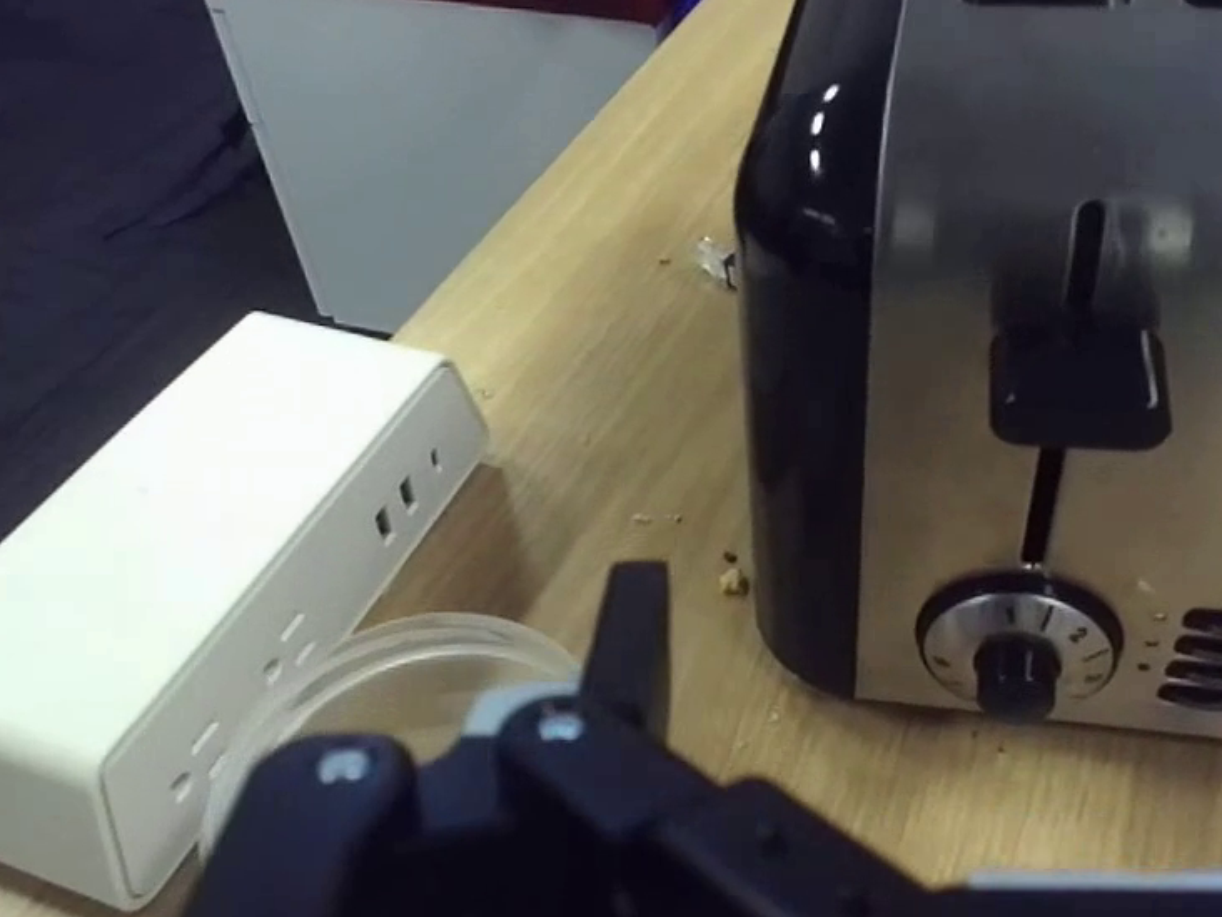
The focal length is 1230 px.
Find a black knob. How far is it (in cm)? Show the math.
Position in the image: (1015, 660)
Edges: (1017, 635), (1017, 719)
Size in pixels = 719 - 635 = 84 px
Physical size: about 2.0 cm
Depth = focal length * physical size / size in pixels = 1230 * 2.0 / 84 = 29.3 cm
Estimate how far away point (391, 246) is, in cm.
153.4
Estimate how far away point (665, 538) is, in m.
0.397
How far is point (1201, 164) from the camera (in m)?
0.234
